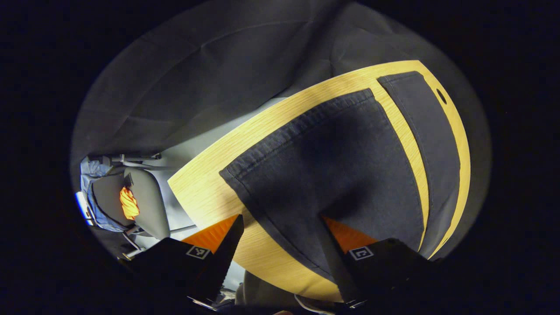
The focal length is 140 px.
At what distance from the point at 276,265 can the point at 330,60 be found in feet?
2.86

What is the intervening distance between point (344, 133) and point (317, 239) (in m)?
0.15

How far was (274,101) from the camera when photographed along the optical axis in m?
0.84

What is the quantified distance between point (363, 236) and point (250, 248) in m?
0.15

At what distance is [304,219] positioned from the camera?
0.15m

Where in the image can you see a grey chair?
(140, 205)

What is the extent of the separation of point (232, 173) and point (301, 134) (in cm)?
9.0

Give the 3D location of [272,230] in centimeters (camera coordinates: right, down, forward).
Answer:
(-0.9, 9.6, 15.2)

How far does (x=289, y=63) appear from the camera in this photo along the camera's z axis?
18.99 inches

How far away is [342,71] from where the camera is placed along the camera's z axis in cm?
52.9

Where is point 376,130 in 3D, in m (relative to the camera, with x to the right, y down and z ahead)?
(0.118, -0.043, 0.138)

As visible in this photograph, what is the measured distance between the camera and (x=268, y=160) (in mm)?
147

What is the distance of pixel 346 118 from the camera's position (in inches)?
5.51

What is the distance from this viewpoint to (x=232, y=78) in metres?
0.46

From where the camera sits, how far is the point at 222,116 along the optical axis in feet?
2.35
